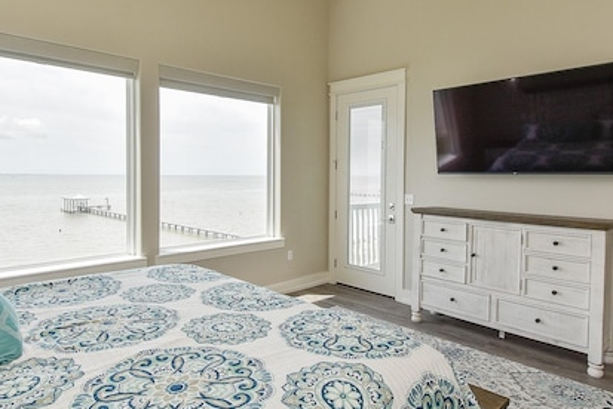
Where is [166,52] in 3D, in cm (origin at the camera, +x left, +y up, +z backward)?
(124, 136, -370)

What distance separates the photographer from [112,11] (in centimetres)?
335

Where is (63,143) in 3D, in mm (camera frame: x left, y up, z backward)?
(1931, 493, -3314)

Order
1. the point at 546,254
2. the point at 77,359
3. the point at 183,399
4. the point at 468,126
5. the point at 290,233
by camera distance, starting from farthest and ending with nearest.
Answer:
the point at 290,233
the point at 468,126
the point at 546,254
the point at 77,359
the point at 183,399

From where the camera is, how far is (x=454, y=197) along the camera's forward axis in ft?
13.1

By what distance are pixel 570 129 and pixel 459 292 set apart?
4.94 feet

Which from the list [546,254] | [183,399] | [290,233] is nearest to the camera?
[183,399]

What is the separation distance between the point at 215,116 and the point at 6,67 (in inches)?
69.8

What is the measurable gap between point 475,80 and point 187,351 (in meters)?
3.40

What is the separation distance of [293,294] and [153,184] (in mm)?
1972

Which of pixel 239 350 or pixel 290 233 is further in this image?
pixel 290 233

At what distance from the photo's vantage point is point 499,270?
3.33 metres

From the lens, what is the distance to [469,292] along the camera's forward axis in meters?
3.52

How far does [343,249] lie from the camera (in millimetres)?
5036

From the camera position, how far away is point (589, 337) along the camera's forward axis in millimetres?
2921

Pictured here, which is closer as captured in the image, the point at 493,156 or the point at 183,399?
the point at 183,399

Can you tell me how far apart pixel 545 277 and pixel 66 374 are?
9.91ft

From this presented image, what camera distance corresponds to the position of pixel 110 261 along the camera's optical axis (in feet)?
11.5

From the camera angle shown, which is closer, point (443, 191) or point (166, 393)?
point (166, 393)

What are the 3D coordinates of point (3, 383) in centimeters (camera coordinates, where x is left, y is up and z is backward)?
(86, -51, -122)

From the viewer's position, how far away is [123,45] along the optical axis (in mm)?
3444

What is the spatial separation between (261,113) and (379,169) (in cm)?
141

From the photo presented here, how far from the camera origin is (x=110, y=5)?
3341 mm
